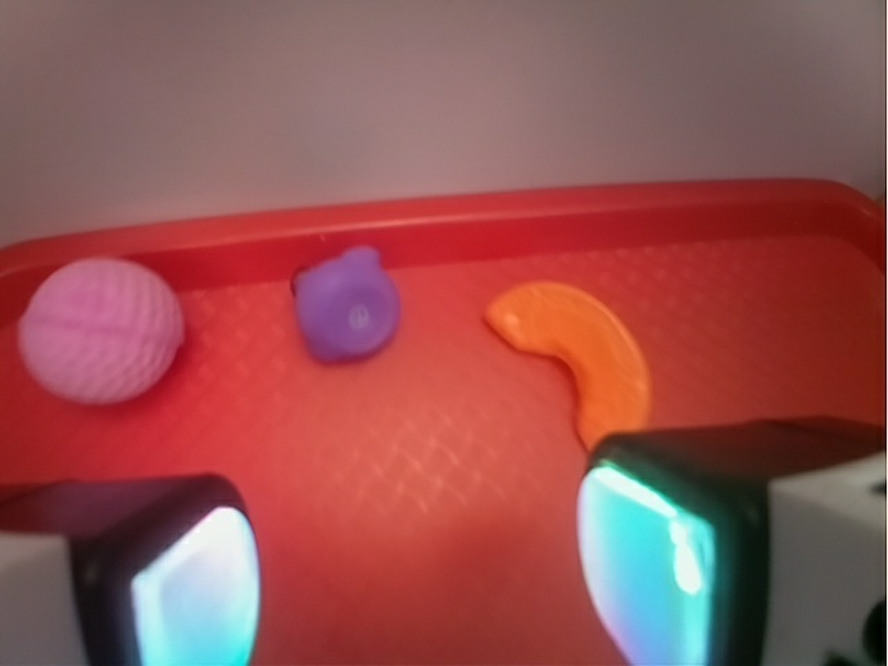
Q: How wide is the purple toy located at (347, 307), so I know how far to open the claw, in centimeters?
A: 3.1 centimeters
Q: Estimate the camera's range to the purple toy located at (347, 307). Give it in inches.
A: 5.3 inches
